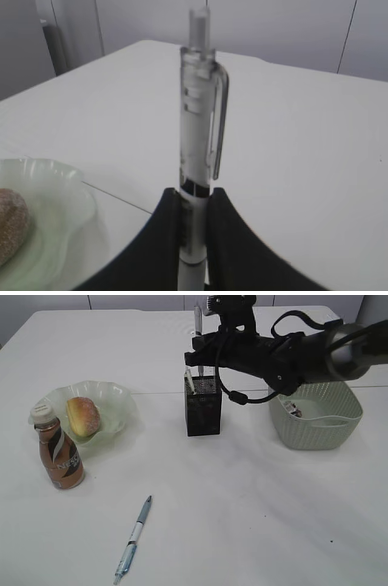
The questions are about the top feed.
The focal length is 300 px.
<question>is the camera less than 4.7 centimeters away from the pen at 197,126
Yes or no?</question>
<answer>No</answer>
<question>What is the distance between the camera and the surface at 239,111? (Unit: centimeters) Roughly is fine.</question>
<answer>The depth is 59 centimeters.</answer>
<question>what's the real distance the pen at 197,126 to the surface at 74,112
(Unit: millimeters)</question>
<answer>~558 millimeters</answer>
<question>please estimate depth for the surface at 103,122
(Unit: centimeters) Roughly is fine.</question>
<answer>Somewhere near 56 centimeters.</answer>
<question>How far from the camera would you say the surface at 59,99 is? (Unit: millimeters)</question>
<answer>The depth is 649 millimeters.</answer>
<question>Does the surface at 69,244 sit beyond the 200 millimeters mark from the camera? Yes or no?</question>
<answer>Yes</answer>
